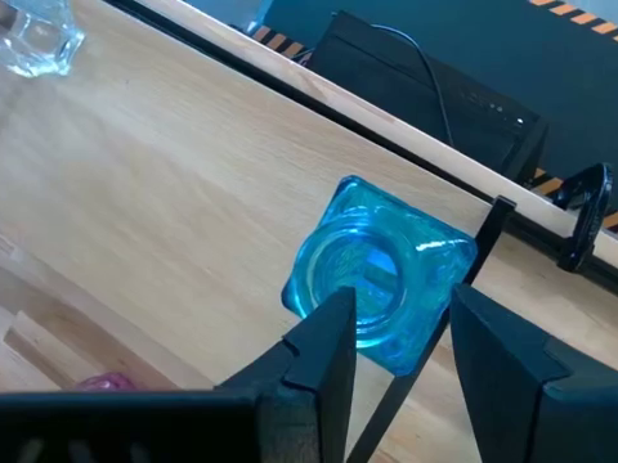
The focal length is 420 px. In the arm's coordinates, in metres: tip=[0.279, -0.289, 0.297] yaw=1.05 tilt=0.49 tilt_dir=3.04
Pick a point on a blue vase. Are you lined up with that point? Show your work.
Blue vase: pixel (380, 239)
Going straight down, the gripper lands at: (435, 282)
Error right in the image ≈ -0.016 m
Error up in the image ≈ 0.021 m
Image right, in the arm's axes = (cos(yaw), sin(yaw)) = (cos(1.05), sin(1.05)) = (0.498, 0.867)
Image up, in the arm's axes = (-sin(yaw), cos(yaw)) = (-0.867, 0.498)
Move = error right · image right + error up · image up = -0.016 · (0.498, 0.867) + 0.021 · (-0.867, 0.498) = (-0.026, -0.003) m
Target = tip + move = (0.279, -0.289) + (-0.026, -0.003) = (0.253, -0.292) m
Length of the move = √((-0.026)² + (-0.003)²) = 0.026 m
Lined up (within 0.02 m)? 0.026 ≥ 0.02, so no
